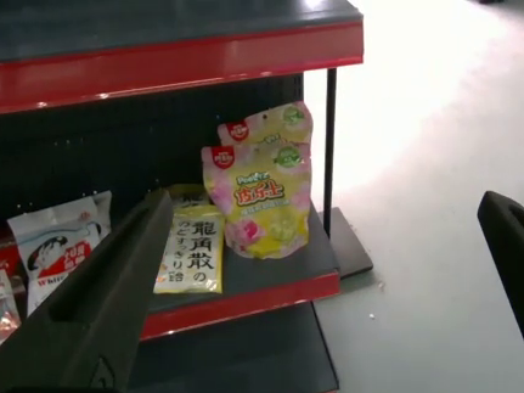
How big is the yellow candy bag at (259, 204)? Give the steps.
Physical size ≈ 20.2 cm
Endpoints: (255, 144), (263, 257)
Size in pixels = √((263 − 255)² + (257 − 144)²) = 113 px
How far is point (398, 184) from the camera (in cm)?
161.7
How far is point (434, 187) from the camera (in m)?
1.613
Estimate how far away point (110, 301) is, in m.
0.083
